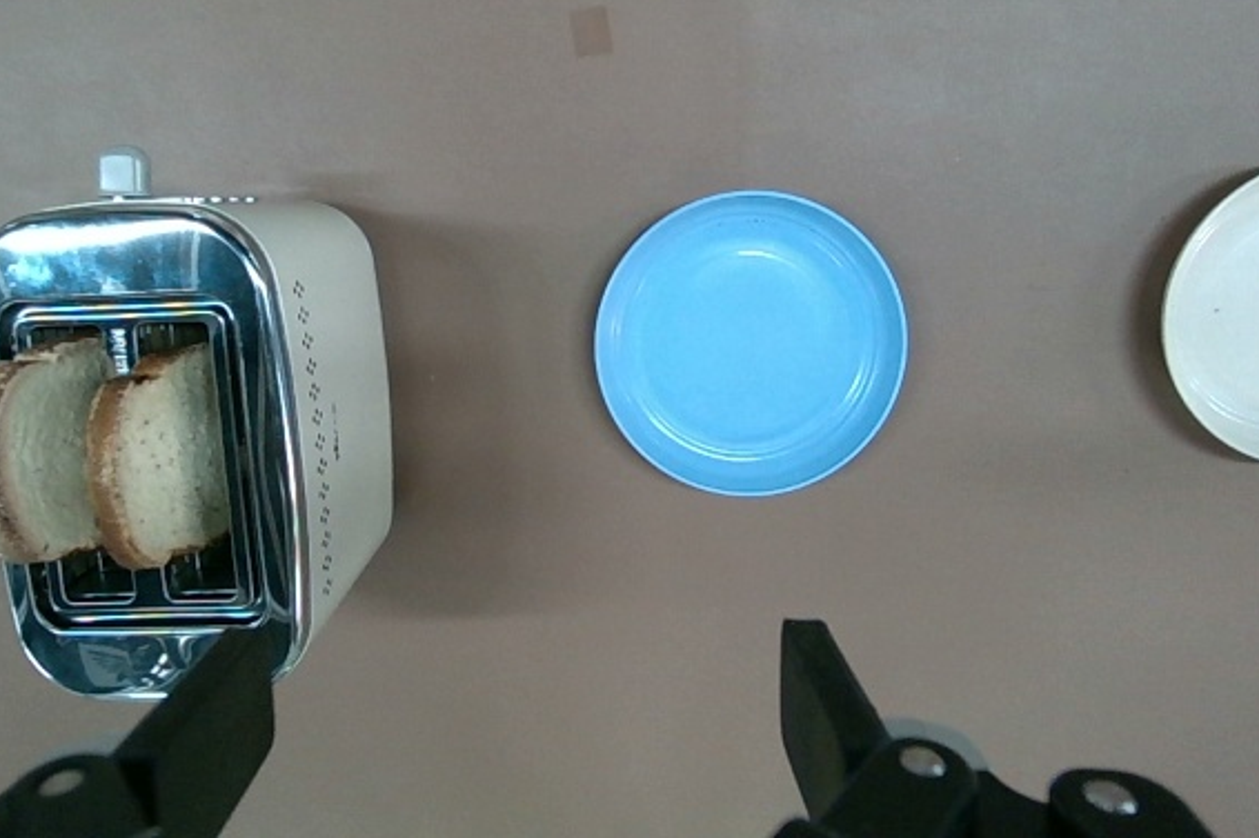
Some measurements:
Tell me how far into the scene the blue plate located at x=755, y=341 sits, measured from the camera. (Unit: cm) 56.6
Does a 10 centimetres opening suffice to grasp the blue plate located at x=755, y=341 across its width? no
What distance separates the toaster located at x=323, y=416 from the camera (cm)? 44.9
